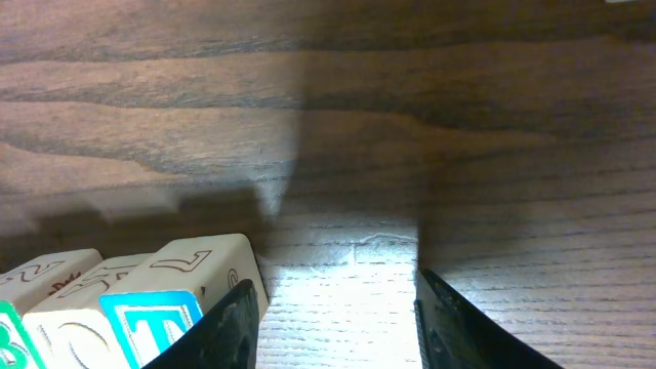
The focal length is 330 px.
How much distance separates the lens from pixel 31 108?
10.9 cm

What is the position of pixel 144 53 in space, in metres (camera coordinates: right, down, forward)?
(-0.052, -0.037, 0.095)

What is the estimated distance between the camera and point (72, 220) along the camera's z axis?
4.74 inches

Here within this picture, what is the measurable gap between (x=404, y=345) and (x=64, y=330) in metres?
0.101

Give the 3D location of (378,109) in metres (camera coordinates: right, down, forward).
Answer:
(0.014, -0.019, 0.087)

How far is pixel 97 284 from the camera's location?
0.327 feet

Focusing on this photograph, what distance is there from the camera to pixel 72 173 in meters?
0.114

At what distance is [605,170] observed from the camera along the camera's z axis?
8.1 cm

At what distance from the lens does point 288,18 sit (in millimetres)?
85

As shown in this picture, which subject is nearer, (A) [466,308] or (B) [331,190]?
(A) [466,308]

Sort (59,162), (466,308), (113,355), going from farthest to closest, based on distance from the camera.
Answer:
(59,162)
(113,355)
(466,308)

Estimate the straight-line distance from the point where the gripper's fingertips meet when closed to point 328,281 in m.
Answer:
0.012

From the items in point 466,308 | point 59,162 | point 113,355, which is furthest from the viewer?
point 59,162

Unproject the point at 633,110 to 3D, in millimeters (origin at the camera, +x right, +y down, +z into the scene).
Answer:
(71, -17, 76)

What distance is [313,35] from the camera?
8.5cm

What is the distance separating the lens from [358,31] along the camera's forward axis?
82 millimetres

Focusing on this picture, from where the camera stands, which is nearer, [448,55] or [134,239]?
[448,55]

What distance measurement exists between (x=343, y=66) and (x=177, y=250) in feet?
0.241

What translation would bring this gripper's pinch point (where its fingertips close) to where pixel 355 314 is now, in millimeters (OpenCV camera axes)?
(10, 8, 13)

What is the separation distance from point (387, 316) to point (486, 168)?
55 millimetres

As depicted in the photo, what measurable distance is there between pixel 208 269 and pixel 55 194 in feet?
0.243

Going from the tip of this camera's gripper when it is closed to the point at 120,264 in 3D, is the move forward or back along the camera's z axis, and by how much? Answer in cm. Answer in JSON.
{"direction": "forward", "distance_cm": 1.8}

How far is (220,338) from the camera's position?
0.220ft

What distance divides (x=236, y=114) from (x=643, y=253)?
0.374 ft

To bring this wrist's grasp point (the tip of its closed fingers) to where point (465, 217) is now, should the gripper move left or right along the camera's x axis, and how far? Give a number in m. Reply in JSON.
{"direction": "right", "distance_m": 0.039}

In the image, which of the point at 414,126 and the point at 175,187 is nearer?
the point at 414,126

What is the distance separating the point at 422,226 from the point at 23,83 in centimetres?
13.3
